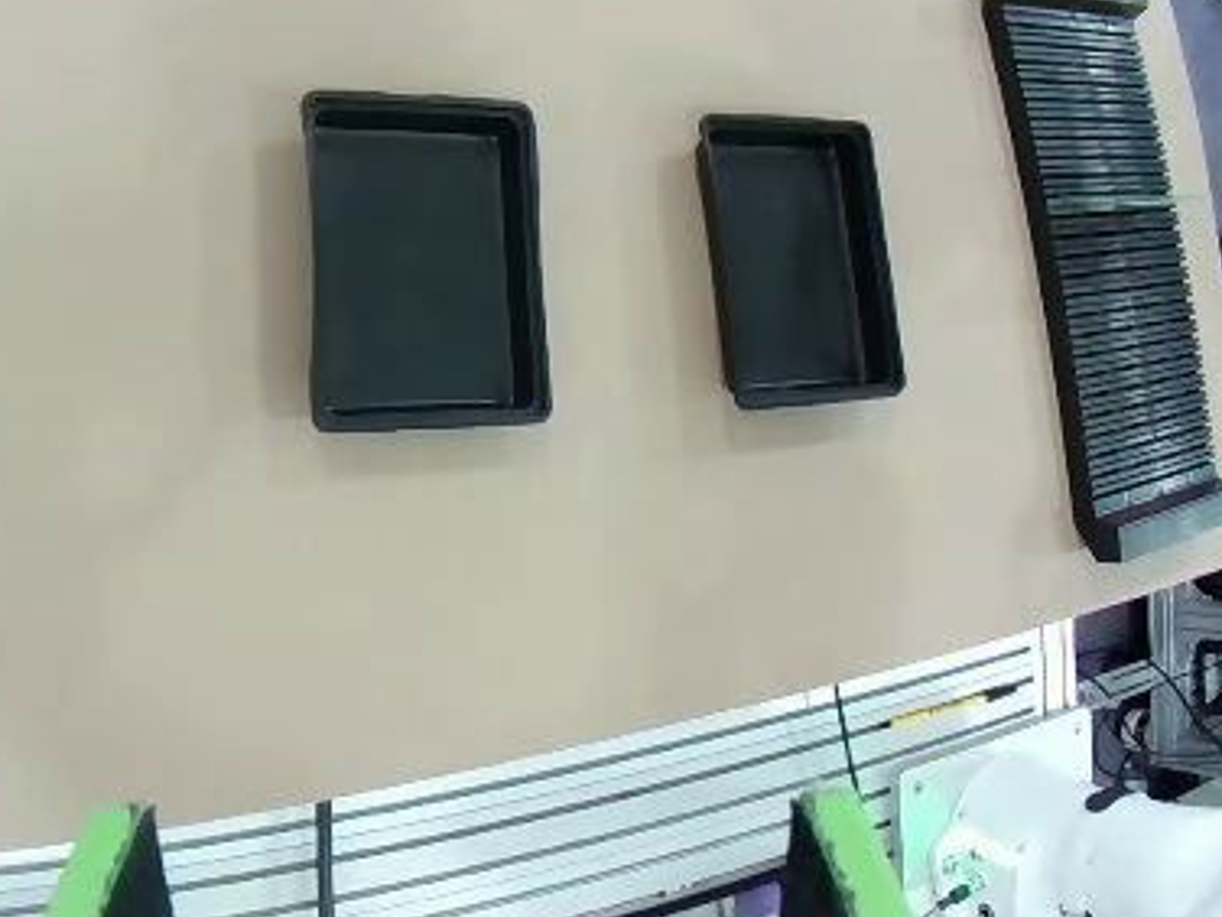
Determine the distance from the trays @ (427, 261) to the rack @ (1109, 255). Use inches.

22.5

